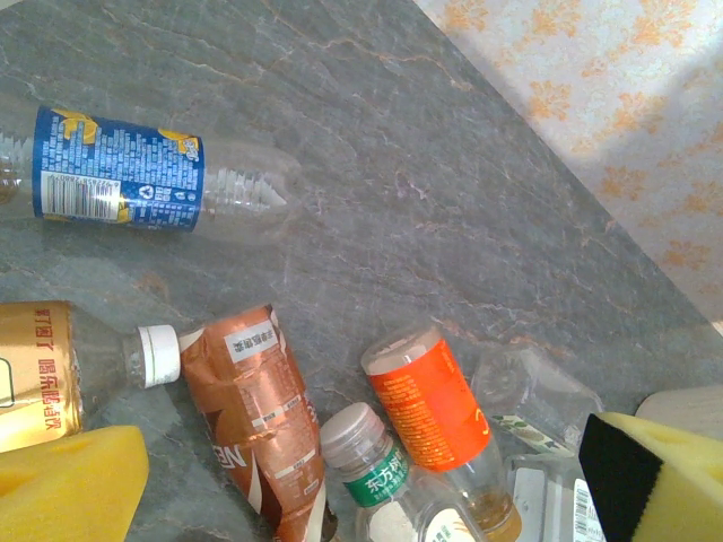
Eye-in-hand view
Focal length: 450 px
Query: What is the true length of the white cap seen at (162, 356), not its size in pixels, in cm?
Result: about 2.8 cm
